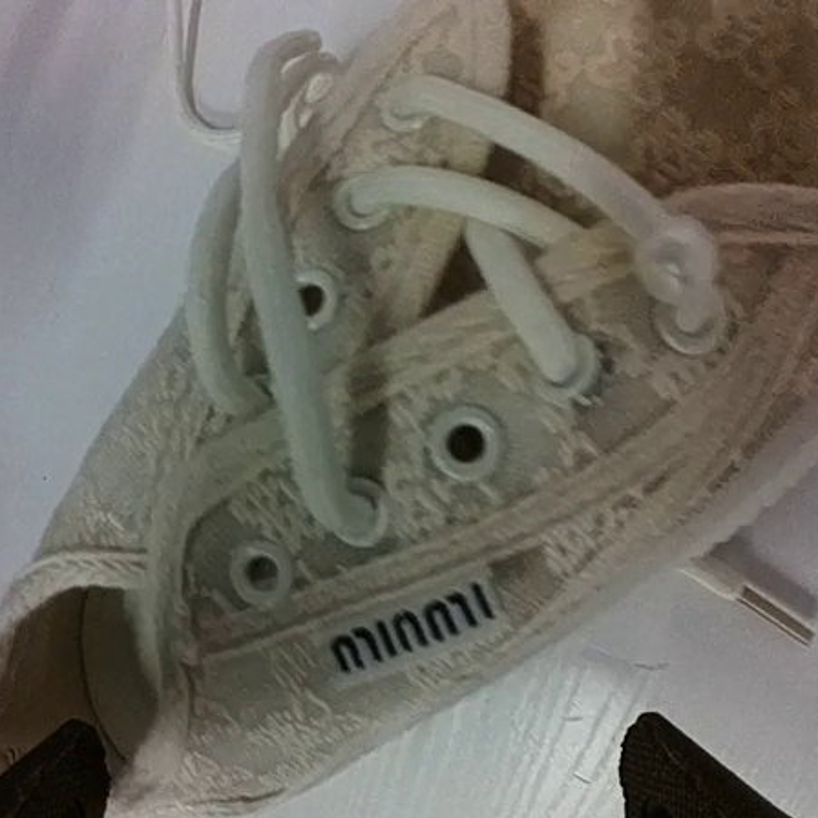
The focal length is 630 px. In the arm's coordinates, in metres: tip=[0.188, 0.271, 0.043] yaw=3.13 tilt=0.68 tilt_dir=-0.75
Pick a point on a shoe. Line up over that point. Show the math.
Shoe: at (470, 384)
Going straight down, the gripper lands at: (378, 753)
Error right in the image ~ 0.019 m
Error up in the image ~ 0.058 m
Image right, in the arm's axes = (cos(yaw), sin(yaw)) = (cos(3.13), sin(3.13)) = (-1.000, 0.012)
Image up, in the arm's axes = (-sin(yaw), cos(yaw)) = (-0.012, -1.000)
Move = error right * image right + error up * image up = 0.019 * (-1.000, 0.012) + 0.058 * (-0.012, -1.000) = (-0.020, -0.058) m
Goal = tip + move = (0.188, 0.271) + (-0.020, -0.058) = (0.168, 0.213) m
Length of the move = sqrt((-0.020)**2 + (-0.058)**2) = 0.061 m
Lined up before moving (within 0.02 m)? 0.061 >= 0.02, so no
